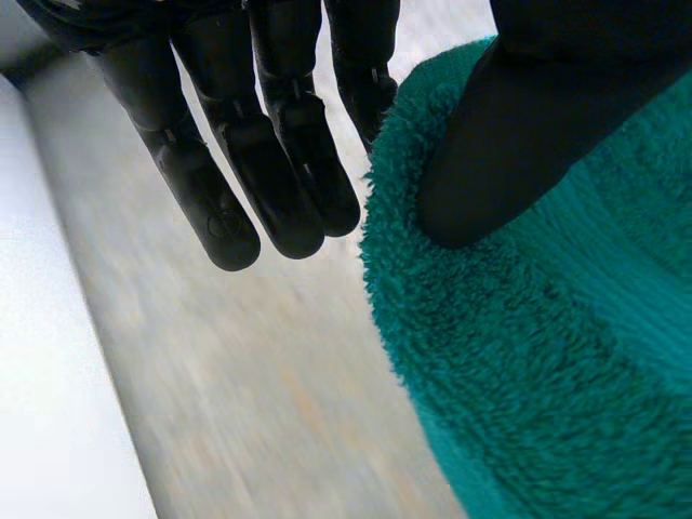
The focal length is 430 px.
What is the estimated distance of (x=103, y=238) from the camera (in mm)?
770

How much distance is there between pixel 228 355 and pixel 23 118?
874 mm

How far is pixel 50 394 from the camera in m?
0.493

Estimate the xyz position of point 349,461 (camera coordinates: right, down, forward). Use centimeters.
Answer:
(0.3, 23.3, 49.7)

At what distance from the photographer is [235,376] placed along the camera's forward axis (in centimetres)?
58.3

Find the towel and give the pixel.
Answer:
[541,377]

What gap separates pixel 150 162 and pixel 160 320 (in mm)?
355

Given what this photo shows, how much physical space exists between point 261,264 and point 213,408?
0.220 metres

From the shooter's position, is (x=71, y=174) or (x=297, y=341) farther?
(x=71, y=174)

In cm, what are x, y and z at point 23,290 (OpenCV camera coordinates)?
(-44.2, 3.7, 57.4)

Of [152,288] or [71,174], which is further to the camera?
[71,174]

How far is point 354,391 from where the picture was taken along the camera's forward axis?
0.534 metres

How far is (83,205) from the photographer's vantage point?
2.709ft

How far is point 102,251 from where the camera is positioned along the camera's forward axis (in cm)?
75.6

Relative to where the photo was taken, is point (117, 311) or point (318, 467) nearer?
point (318, 467)

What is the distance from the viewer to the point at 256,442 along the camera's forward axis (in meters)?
0.533

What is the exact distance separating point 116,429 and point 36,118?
0.862m

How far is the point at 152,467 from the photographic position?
549 mm
